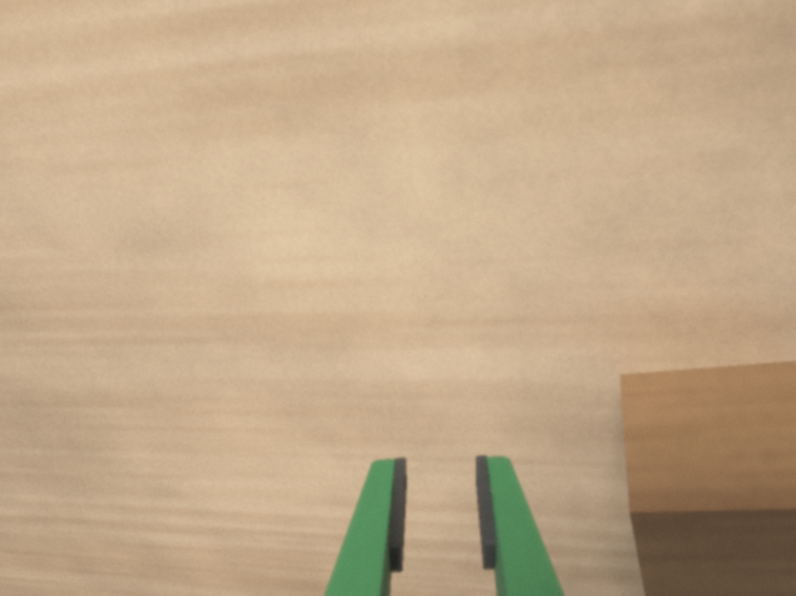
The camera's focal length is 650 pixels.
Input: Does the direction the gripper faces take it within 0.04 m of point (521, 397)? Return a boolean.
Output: true
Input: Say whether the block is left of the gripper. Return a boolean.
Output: false
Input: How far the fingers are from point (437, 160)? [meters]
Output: 0.050
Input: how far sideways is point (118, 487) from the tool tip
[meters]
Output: left: 0.087
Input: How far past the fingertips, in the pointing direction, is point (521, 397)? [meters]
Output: 0.029
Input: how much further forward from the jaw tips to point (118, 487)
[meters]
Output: 0.057
